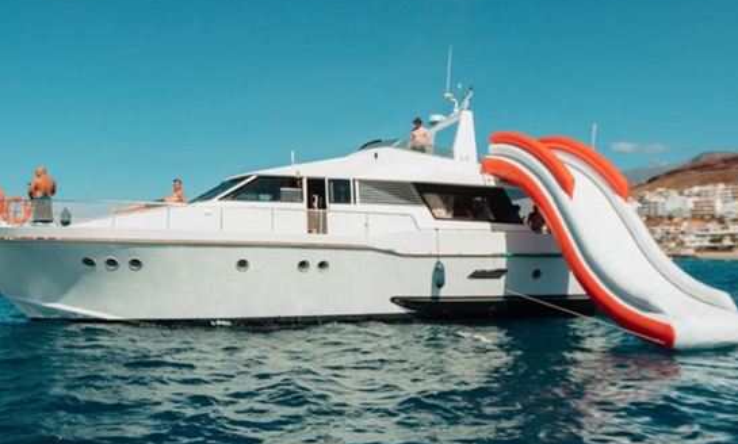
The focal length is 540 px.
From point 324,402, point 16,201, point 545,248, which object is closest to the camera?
point 324,402

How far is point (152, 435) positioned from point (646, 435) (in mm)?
5201

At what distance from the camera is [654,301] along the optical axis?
1012 centimetres

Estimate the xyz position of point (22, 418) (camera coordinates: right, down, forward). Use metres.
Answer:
(-3.90, 2.22, 6.20)

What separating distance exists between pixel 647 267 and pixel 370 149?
6.73 m

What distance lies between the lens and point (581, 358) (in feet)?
30.9

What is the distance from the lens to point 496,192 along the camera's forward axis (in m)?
13.4

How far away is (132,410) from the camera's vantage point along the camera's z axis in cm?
647

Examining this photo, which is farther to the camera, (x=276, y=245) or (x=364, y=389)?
(x=276, y=245)

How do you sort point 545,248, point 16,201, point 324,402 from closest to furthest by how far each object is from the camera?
1. point 324,402
2. point 16,201
3. point 545,248

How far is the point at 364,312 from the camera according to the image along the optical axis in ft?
38.4

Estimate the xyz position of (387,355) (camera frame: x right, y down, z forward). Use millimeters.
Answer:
(323, 2252, 9257)

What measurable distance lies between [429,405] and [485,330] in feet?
17.2

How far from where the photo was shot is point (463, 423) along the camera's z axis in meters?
6.12

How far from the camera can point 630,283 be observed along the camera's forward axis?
34.6ft

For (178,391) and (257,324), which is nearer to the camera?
(178,391)

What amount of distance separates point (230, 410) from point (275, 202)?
573 cm

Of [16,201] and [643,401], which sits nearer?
[643,401]

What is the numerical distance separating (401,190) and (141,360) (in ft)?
21.3

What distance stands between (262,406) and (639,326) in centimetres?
722

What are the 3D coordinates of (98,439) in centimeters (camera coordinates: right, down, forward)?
(-276, 221, 562)

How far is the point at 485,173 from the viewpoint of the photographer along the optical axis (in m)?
13.2

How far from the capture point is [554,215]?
11479 mm
